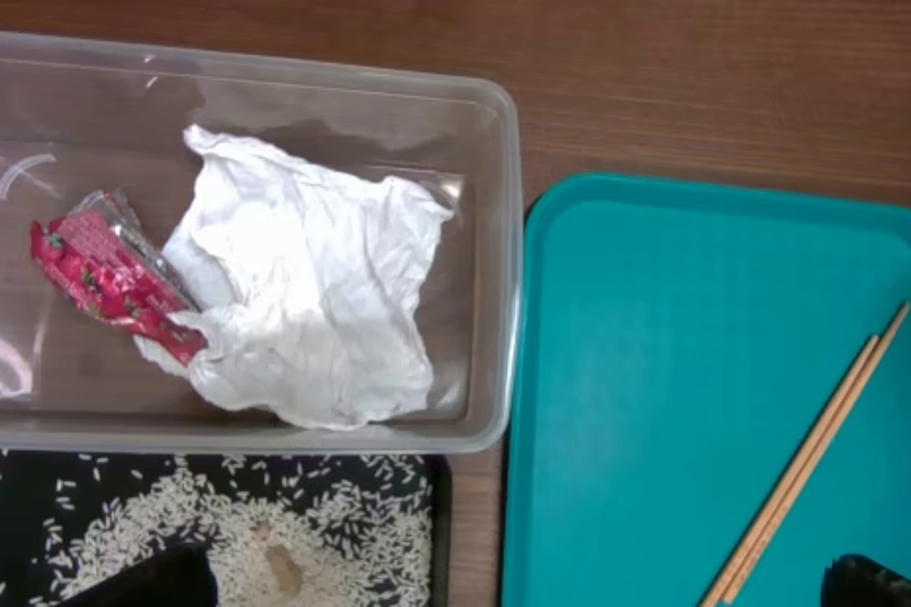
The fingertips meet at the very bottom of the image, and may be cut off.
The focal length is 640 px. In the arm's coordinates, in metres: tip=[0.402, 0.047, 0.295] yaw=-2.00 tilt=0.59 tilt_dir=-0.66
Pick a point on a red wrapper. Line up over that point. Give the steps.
Red wrapper: at (98, 261)
Going straight down, the gripper lands at: (445, 467)
Gap right in the image ~ -0.191 m
Gap up in the image ~ 0.113 m
Image right, in the arm's axes = (cos(yaw), sin(yaw)) = (cos(-2.00), sin(-2.00)) = (-0.416, -0.909)
Image up, in the arm's axes = (-sin(yaw), cos(yaw)) = (0.909, -0.416)
Move = gap right * image right + gap up * image up = -0.191 * (-0.416, -0.909) + 0.113 * (0.909, -0.416) = (0.182, 0.127) m
Target = tip + move = (0.402, 0.047) + (0.182, 0.127) = (0.584, 0.174) m
Length of the move = sqrt(0.182**2 + 0.127**2) = 0.222 m
Lined up before moving (within 0.02 m)? 0.222 >= 0.02, so no
